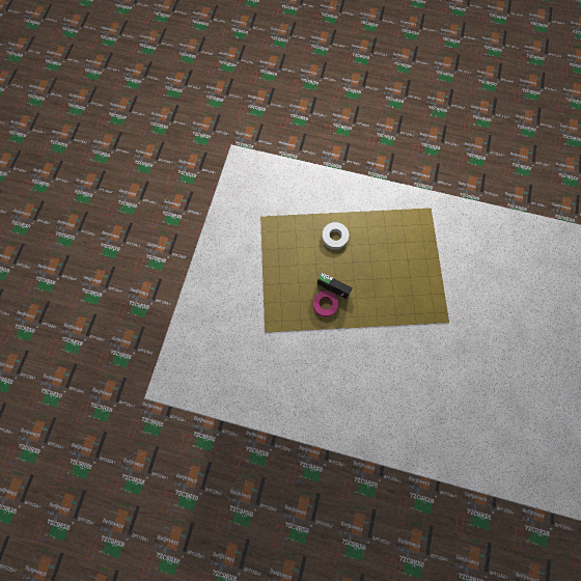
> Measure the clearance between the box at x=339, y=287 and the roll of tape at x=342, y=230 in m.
0.081 m.
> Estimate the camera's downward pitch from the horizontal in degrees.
76 degrees.
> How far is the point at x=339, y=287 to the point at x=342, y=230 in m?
0.159 m.
